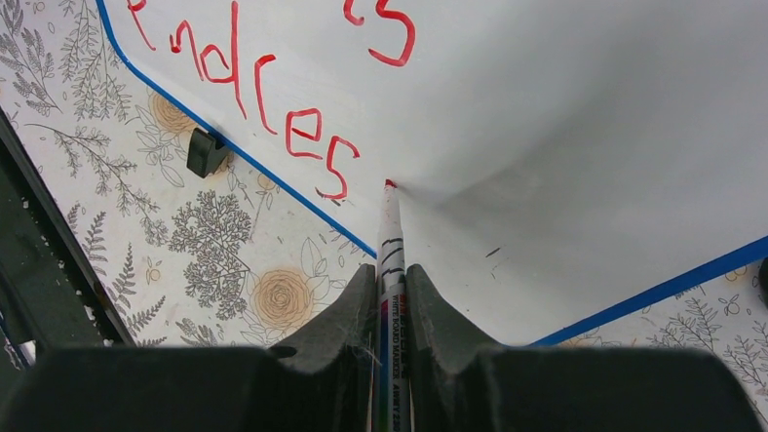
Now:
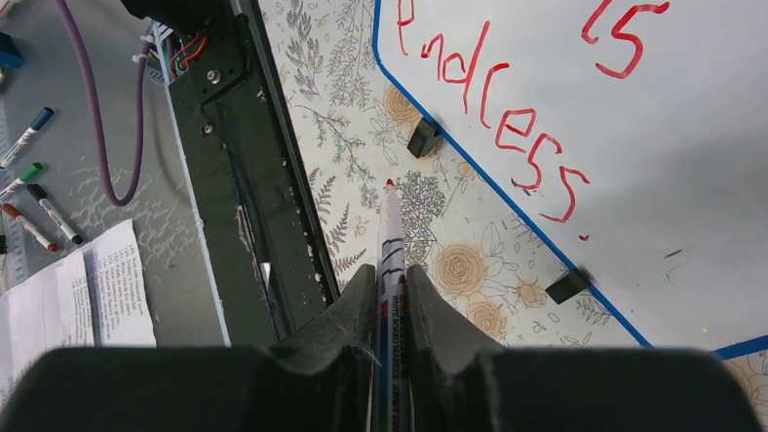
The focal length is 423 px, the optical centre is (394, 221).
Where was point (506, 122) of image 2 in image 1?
[292, 126]
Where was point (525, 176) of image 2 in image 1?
[330, 185]
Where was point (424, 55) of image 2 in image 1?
[175, 48]
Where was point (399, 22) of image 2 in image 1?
[130, 7]
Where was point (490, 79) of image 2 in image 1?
[259, 75]
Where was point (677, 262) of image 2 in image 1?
[497, 263]
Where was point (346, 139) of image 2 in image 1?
[109, 163]
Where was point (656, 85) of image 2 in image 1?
[437, 73]
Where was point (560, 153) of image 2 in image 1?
[359, 157]
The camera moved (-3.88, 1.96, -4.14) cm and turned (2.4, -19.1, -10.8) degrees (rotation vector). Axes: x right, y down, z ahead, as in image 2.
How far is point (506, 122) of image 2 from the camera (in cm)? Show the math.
In image 1: (292, 126)
Lens distortion: small
Without the rotation = (292, 126) rotated by (-2.4, 19.1, 10.8) degrees = (452, 142)
Disparity in x = 452 - 506 = -54 px
Pixels from centre = 452 - 394 = 58 px
Depth = (focal length · move right - pixels from centre · move ahead) / disparity = (423 · (-3.88) - 58 · (-4.14)) / (-54) = (-1641.24 - (-240.12)) / (-54) = -1401.12 / (-54) = 25.9 cm
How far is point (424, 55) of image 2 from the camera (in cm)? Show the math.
In image 1: (175, 48)
Lens distortion: small
Without the rotation = (175, 48) rotated by (-2.4, 19.1, 10.8) degrees = (363, 62)
Disparity in x = 363 - 424 = -61 px
Pixels from centre = 363 - 394 = -31 px
Depth = (focal length · move right - pixels from centre · move ahead) / disparity = (423 · (-3.88) - (-31) · (-4.14)) / (-61) = (-1641.24 - 128.34) / (-61) = -1769.58 / (-61) = 29.0 cm
